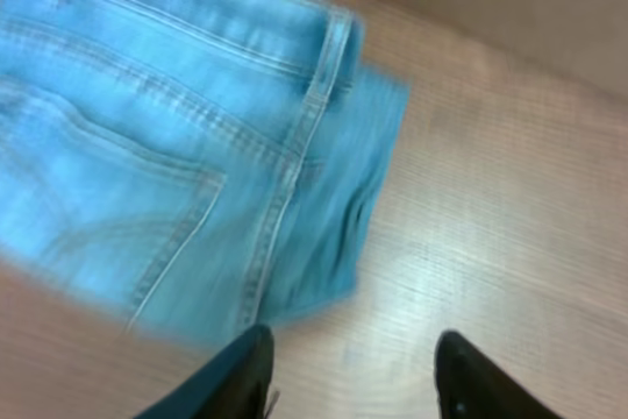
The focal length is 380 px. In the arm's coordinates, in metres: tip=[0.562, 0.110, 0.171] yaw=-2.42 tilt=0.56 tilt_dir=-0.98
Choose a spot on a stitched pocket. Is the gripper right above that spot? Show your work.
Stitched pocket: at (98, 204)
Where the gripper would land: (335, 282)
Error right in the image ≈ -0.168 m
Error up in the image ≈ 0.054 m
Image right, in the arm's axes = (cos(yaw), sin(yaw)) = (cos(-2.42), sin(-2.42)) = (-0.751, -0.661)
Image up, in the arm's axes = (-sin(yaw), cos(yaw)) = (0.661, -0.751)
Move = error right * image right + error up * image up = -0.168 * (-0.751, -0.661) + 0.054 * (0.661, -0.751) = (0.162, 0.070) m
New position = tip + move = (0.562, 0.110) + (0.162, 0.070) = (0.724, 0.180) m
Distance to move = sqrt(0.162^2 + 0.070^2) = 0.176 m
Lined up (within 0.02 m)? 0.176 >= 0.02, so no
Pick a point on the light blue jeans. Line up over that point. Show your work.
Light blue jeans: at (191, 118)
Where the gripper would land: (335, 282)
Error right in the image ≈ -0.106 m
Error up in the image ≈ 0.119 m
Image right, in the arm's axes = (cos(yaw), sin(yaw)) = (cos(-2.42), sin(-2.42)) = (-0.751, -0.661)
Image up, in the arm's axes = (-sin(yaw), cos(yaw)) = (0.661, -0.751)
Move = error right * image right + error up * image up = -0.106 * (-0.751, -0.661) + 0.119 * (0.661, -0.751) = (0.158, -0.019) m
New position = tip + move = (0.562, 0.110) + (0.158, -0.019) = (0.720, 0.091) m
Distance to move = sqrt(0.158^2 + (-0.019)^2) = 0.159 m
Lined up before moving (within 0.02 m)? 0.159 >= 0.02, so no
